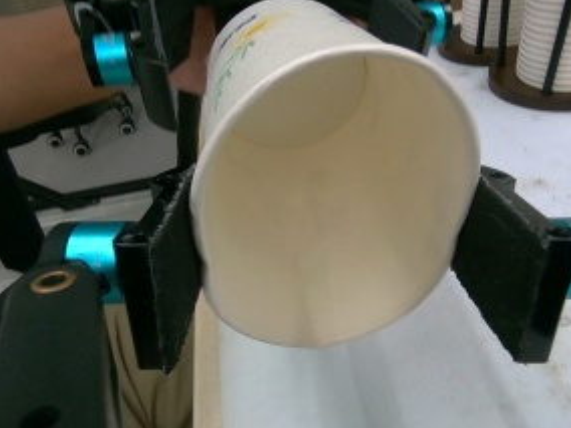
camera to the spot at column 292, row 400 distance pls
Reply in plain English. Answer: The camera sees the spot at column 292, row 400 at a depth of 7.6 inches.
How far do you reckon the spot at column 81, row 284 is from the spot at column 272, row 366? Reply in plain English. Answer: In the real scene, the spot at column 81, row 284 and the spot at column 272, row 366 are separated by 6.2 inches, point to point.
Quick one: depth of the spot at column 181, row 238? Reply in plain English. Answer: The range from the camera to the spot at column 181, row 238 is 3.3 inches.
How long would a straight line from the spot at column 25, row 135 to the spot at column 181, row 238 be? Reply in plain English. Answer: The Euclidean distance from the spot at column 25, row 135 to the spot at column 181, row 238 measures 15.2 inches.
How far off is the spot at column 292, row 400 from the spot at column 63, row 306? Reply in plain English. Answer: The distance from the spot at column 63, row 306 to the spot at column 292, row 400 is 6.0 inches.
